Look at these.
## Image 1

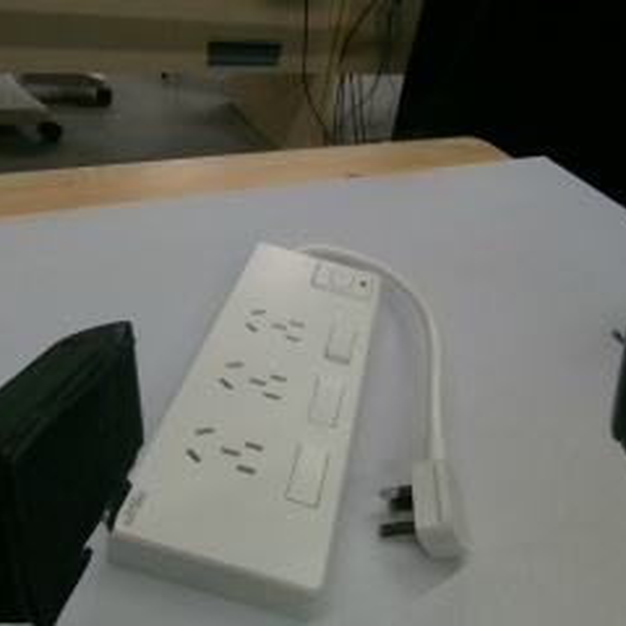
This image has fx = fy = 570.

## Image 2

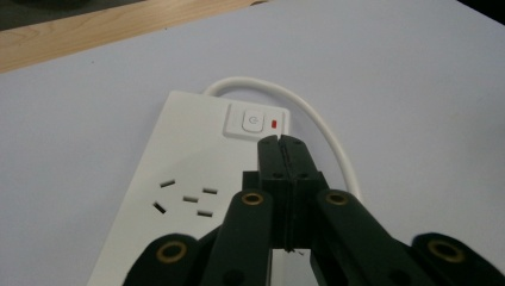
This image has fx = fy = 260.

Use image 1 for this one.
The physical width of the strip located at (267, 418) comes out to 8 centimeters.
